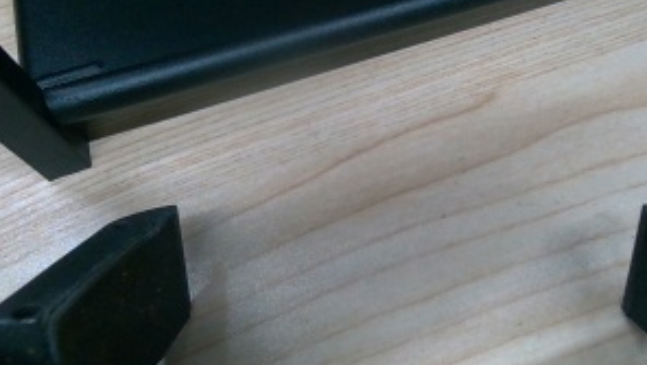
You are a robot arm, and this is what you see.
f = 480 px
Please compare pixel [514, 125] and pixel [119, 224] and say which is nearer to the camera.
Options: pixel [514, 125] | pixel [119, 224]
pixel [119, 224]
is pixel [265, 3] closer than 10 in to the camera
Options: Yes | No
Yes
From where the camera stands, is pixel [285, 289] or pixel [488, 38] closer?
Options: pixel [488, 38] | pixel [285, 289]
pixel [285, 289]
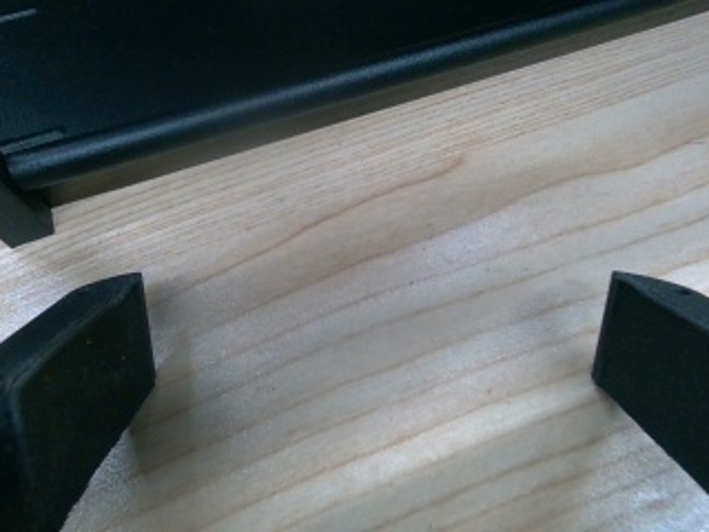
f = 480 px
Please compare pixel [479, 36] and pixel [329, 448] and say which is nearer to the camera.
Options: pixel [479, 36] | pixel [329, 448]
pixel [329, 448]
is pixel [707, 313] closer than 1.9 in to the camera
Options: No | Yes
No
